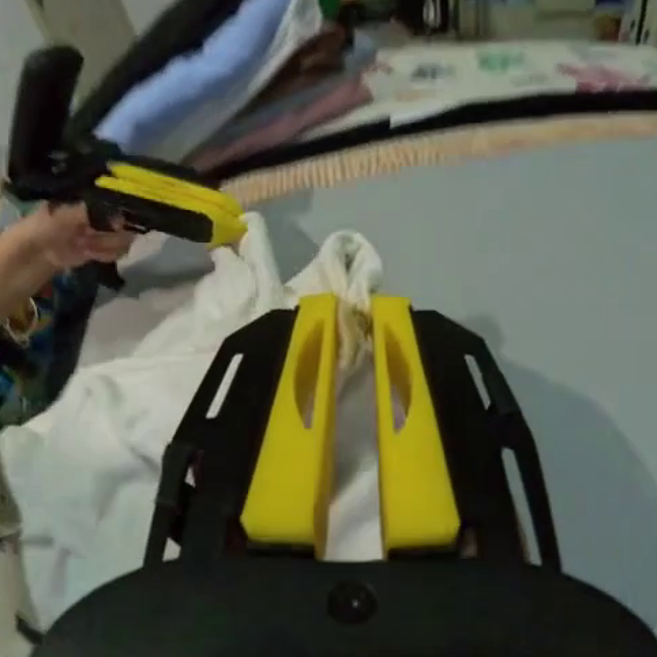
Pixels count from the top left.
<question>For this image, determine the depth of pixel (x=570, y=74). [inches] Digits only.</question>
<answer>32.0</answer>
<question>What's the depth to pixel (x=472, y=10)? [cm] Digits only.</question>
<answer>250.7</answer>
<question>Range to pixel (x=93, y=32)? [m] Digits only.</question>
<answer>2.467</answer>
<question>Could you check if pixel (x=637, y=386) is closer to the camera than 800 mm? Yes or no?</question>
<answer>Yes.</answer>
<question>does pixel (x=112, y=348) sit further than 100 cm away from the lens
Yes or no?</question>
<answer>No.</answer>
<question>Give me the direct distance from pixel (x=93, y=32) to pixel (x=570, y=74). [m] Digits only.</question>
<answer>3.802</answer>
